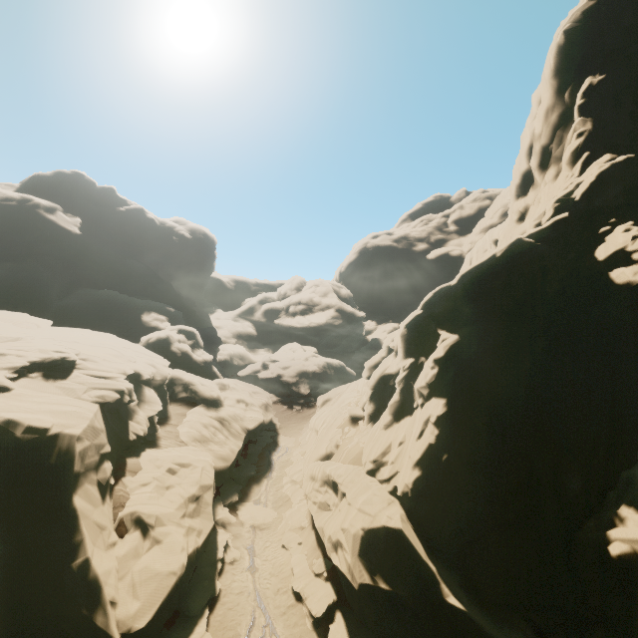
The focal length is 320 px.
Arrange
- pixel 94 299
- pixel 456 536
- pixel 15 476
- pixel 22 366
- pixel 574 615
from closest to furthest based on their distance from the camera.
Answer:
pixel 574 615 < pixel 15 476 < pixel 456 536 < pixel 22 366 < pixel 94 299

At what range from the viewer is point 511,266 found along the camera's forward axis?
16359 mm

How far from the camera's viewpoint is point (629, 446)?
1213 cm

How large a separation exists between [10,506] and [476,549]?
63.1ft

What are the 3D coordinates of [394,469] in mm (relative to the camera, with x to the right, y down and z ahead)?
(4177, 8326, 17703)

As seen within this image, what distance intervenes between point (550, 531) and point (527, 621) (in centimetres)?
469

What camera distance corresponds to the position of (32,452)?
13469mm

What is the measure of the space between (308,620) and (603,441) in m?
15.4

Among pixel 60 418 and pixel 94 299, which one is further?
pixel 94 299

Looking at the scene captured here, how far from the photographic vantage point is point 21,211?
141 ft

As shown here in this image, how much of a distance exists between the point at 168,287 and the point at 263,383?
25.6 meters

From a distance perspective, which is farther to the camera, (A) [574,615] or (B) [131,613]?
(B) [131,613]

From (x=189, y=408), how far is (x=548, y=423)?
87.8 ft

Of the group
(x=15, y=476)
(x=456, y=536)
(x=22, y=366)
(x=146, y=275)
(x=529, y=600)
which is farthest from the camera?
(x=146, y=275)

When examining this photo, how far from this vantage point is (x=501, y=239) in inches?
1044

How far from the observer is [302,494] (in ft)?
81.4

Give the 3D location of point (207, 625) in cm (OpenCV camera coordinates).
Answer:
(-498, 1374, 1430)

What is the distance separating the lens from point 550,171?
23219 millimetres

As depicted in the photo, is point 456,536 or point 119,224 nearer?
point 456,536

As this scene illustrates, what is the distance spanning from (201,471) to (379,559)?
39.2ft

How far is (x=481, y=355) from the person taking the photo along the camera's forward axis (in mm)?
15273

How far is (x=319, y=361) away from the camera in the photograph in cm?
5391

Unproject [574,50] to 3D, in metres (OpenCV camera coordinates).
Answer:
(16.17, -16.99, 20.17)
